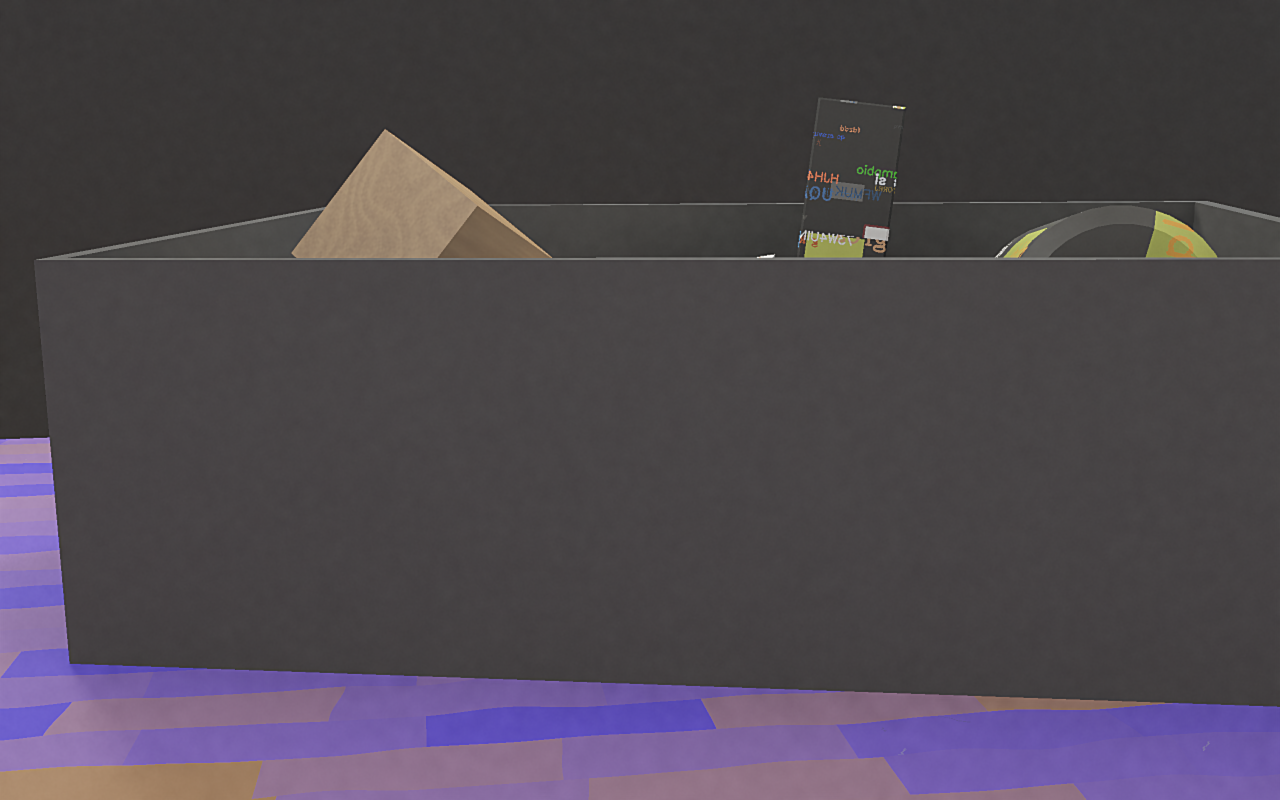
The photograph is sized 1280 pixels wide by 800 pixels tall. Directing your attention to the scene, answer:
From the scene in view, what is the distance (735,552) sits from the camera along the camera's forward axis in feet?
1.347

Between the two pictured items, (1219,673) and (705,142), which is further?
(705,142)

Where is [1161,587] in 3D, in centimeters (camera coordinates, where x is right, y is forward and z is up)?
(13.9, 39.7, -5.0)

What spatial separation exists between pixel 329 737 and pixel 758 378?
0.147 meters

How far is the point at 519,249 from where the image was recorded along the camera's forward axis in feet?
1.532

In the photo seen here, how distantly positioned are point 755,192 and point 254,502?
2.473ft

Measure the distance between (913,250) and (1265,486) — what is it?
268mm

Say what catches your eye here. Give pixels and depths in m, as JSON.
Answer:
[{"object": "box", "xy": [851, 180], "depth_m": 0.528}]

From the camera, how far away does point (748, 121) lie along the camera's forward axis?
1118 millimetres

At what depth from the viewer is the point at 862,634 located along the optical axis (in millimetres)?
410

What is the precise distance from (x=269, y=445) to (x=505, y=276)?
0.085 meters

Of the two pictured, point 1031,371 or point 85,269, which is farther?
point 85,269

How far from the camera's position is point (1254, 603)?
395mm

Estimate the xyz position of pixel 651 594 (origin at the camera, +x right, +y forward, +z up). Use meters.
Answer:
(0.003, 0.416, -0.054)

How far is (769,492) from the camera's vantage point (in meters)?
0.406

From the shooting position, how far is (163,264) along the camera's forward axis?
416 millimetres

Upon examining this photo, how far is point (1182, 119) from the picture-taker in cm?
115.9
